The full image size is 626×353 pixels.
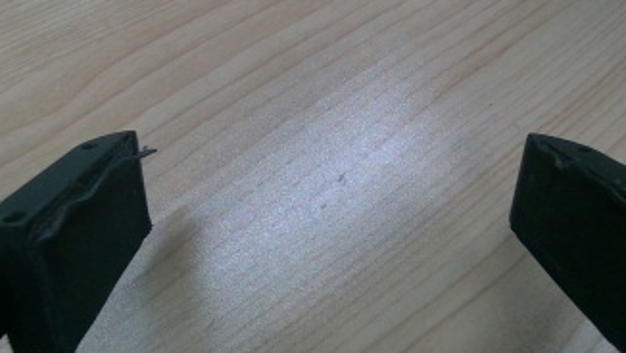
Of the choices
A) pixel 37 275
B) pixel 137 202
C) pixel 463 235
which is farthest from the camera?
pixel 463 235

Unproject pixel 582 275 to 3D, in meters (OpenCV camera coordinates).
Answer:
(0.050, 0.018, 0.079)

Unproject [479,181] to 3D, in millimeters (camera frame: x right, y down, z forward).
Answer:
(48, 1, 120)

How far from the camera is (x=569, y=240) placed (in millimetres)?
81

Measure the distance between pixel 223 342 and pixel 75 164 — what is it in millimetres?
54

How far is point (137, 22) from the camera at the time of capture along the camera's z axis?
0.461 feet

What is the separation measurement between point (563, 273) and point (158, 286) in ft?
0.301

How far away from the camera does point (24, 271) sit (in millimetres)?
61

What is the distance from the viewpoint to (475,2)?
149mm

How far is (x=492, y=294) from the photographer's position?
10.8 centimetres

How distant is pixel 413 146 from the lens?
12.4 cm

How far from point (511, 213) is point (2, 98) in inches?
6.06

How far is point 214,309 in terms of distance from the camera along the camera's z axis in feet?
0.342

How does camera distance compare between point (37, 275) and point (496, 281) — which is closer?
point (37, 275)

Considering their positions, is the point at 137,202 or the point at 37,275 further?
the point at 137,202

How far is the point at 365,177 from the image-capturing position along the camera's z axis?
0.393ft

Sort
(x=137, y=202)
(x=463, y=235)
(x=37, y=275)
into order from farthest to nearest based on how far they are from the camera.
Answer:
(x=463, y=235), (x=137, y=202), (x=37, y=275)

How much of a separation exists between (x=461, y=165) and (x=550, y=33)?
0.212ft

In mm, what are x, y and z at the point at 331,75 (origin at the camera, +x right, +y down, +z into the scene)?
(6, -33, 134)

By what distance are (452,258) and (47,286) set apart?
0.299 feet

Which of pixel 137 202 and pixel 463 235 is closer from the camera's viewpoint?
pixel 137 202

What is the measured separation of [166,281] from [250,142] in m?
0.044

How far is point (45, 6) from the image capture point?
0.466 feet
